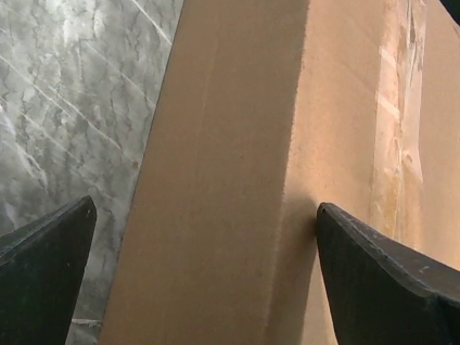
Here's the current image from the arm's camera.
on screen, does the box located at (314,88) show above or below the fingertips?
Above.
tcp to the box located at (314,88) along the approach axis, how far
4.4 cm.
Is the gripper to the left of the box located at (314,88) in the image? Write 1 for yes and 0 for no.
1
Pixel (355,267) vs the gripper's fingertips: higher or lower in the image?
Lower.
